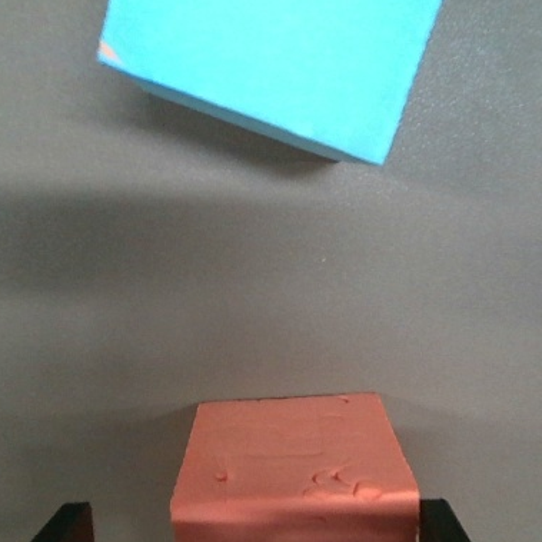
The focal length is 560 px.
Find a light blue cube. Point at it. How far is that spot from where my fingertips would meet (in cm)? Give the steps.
Where the fingertips would meet: at (256, 509), depth ≈ 16.4 cm
Light blue cube: at (278, 49), depth ≈ 10.7 cm
Ahead = object depth - fingertip depth = 10.7 - 16.4 = -5.7 cm
Right of the fingertips ≈ 0.8 cm
Down from the fingertips ≈ -11.0 cm
Total distance = √(ahead² + right² + down²) = √((-5.7)² + 0.8² + (-11.0)²) = 12.4 cm
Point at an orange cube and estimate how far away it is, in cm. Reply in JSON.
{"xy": [293, 521], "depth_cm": 13.4}
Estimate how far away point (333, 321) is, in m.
0.183
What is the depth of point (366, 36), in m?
0.107
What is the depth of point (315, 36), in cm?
10.7
